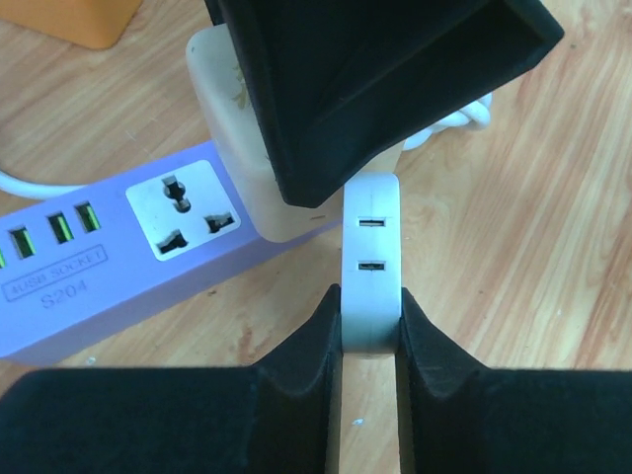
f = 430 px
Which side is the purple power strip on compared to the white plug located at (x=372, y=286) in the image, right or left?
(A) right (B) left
B
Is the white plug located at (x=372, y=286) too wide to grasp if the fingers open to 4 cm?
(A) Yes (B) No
B
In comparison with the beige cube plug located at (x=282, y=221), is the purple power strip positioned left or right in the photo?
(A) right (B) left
B
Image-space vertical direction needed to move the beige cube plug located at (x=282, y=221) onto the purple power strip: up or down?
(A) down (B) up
A
